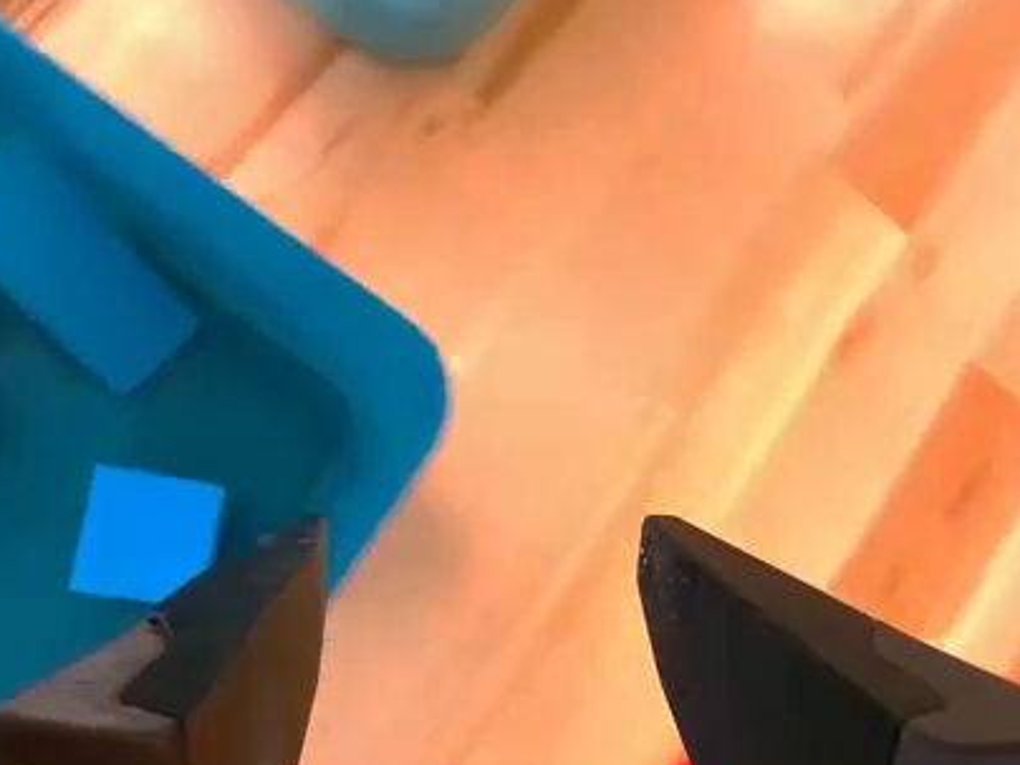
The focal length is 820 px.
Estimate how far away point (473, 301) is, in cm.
24.3
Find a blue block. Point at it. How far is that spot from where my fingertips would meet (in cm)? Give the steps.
Where the fingertips would meet: pixel (500, 557), depth ≈ 11.0 cm
Blue block: pixel (6, 208), depth ≈ 19.6 cm
Ahead = object depth - fingertip depth = 19.6 - 11.0 = 8.6 cm
Right of the fingertips ≈ -11.1 cm
Down from the fingertips ≈ -6.9 cm
Distance = √(ahead² + right² + down²) = √(8.6² + (-11.1)² + (-6.9)²) = 15.6 cm
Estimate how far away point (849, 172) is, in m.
0.272
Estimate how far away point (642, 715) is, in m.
0.242
